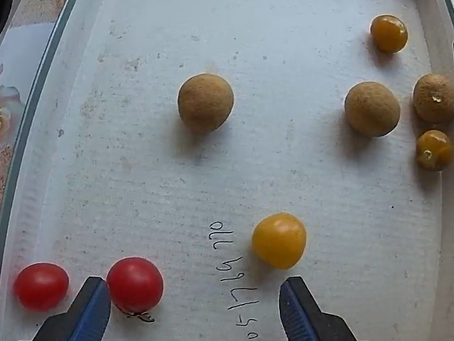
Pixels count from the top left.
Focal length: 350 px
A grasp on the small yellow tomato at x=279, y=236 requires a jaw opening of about 22 mm.
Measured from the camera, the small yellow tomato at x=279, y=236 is 132 mm away.
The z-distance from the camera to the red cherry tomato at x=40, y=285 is 130 mm.
